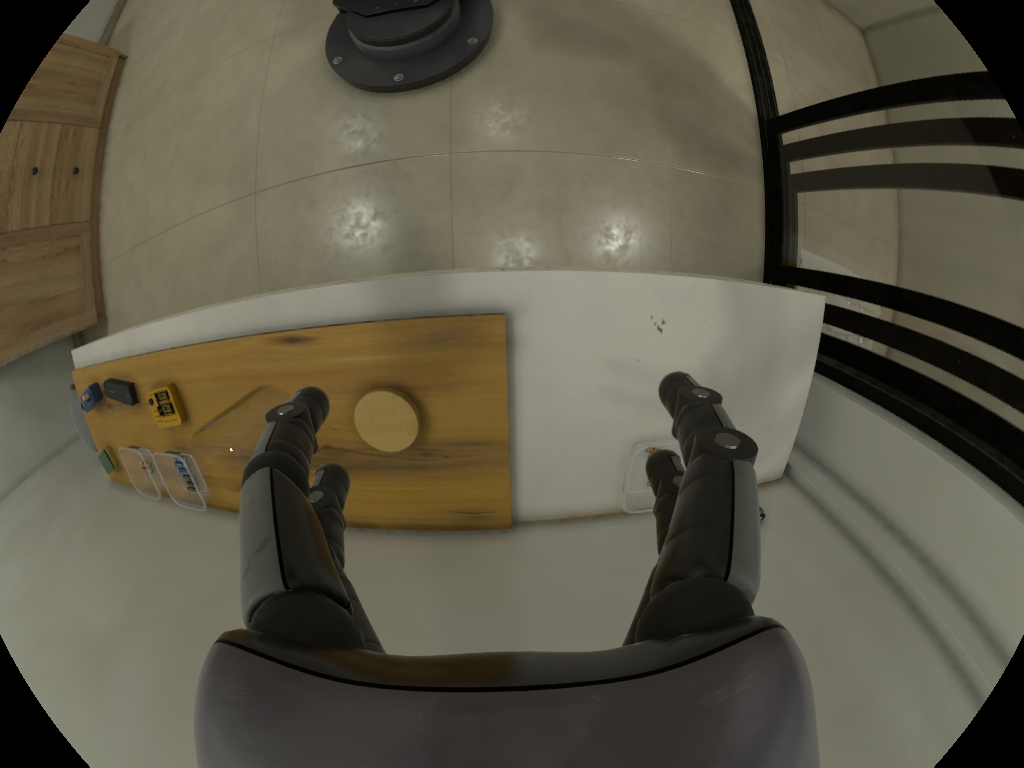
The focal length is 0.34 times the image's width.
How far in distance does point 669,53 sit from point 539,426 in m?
1.154

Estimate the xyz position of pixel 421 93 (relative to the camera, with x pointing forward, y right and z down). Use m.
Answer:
(0.657, -0.239, -0.766)

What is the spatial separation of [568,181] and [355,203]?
1.838 feet

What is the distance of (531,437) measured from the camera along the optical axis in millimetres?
544

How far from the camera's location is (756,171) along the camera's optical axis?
0.753 meters

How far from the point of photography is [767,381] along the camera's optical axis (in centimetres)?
53.9

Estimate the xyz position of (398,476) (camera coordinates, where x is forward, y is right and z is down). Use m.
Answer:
(0.536, -0.188, 0.154)

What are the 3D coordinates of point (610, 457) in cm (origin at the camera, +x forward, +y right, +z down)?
(56.8, 17.0, 12.7)

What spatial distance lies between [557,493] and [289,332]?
1.705 feet

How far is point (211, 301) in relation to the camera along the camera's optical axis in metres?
0.797

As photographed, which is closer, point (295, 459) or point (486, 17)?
point (295, 459)

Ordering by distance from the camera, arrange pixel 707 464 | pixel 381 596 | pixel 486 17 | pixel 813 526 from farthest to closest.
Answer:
pixel 486 17 > pixel 813 526 > pixel 381 596 > pixel 707 464

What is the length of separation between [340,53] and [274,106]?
0.258 metres

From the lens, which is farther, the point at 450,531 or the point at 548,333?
the point at 450,531

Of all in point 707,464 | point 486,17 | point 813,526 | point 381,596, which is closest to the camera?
point 707,464

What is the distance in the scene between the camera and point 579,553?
1.724ft

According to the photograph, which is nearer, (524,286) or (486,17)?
(524,286)

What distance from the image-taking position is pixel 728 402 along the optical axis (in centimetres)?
54.7

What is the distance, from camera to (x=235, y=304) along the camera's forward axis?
43.1 centimetres

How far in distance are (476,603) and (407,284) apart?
1.549ft

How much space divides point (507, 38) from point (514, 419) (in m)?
1.006

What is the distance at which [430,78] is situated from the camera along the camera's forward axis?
2.015 ft

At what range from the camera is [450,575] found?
48.6cm
